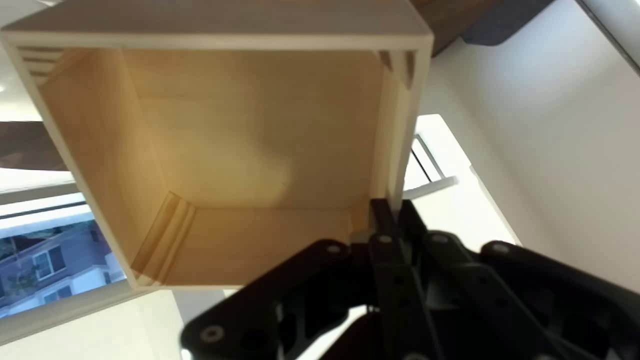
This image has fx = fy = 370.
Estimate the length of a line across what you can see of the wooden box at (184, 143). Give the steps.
Actual size ≈ 13.2 cm
Endpoints: (54, 143), (410, 143)
Size in pixels = 410 - 54 = 356 px
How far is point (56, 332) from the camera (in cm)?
61.1
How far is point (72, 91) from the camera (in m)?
0.14
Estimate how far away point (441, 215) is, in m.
1.50
